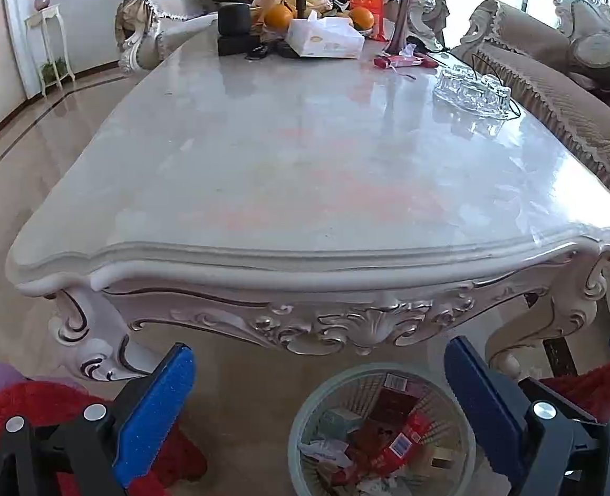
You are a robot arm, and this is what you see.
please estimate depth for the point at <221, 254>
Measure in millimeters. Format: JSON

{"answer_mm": 229}

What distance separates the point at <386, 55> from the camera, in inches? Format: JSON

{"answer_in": 21.5}

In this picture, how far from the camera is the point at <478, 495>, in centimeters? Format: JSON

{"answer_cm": 43.8}

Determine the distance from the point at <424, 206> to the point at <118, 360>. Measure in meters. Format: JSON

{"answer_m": 0.405}

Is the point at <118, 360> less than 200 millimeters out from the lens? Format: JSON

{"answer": false}

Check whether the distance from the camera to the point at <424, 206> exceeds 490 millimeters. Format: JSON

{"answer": false}

